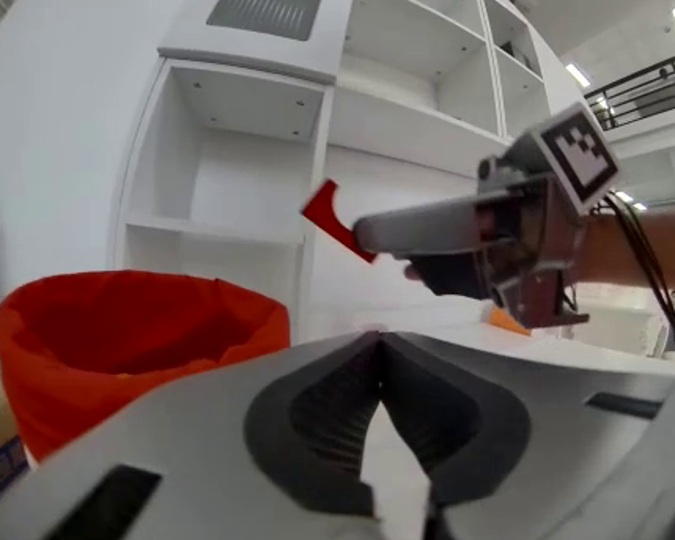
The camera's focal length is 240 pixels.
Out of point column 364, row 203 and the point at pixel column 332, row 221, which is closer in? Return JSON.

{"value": "point at pixel column 332, row 221"}

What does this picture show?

A gripper's dark jaws point toward white shelving, with a red-orange fabric bin on the left and another gripper device holding up a red piece on the right.

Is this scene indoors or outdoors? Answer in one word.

Indoors

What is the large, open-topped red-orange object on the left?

A fabric bin or basket

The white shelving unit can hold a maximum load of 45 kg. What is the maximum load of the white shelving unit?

45 kg

